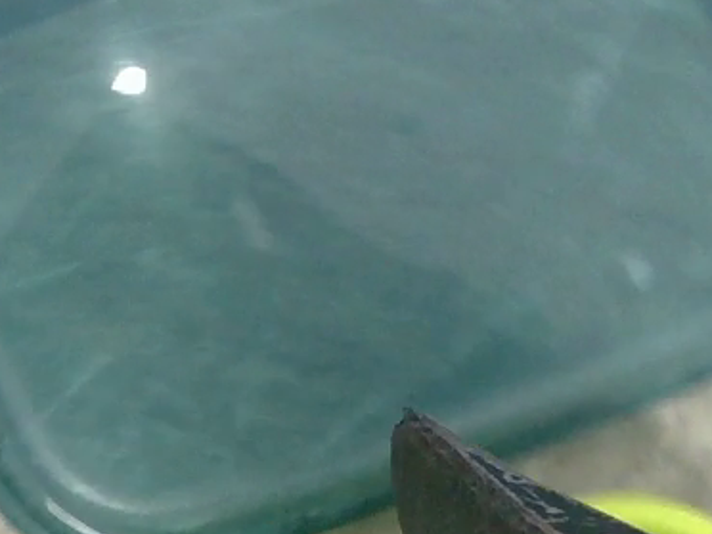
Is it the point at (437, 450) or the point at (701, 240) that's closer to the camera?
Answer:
The point at (437, 450).
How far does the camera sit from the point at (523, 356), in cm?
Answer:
36.0 centimetres.
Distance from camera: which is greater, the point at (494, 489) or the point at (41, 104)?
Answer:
The point at (41, 104).
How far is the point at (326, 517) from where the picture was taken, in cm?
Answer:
33.3 centimetres.
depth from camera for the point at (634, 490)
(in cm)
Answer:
36.1 centimetres.
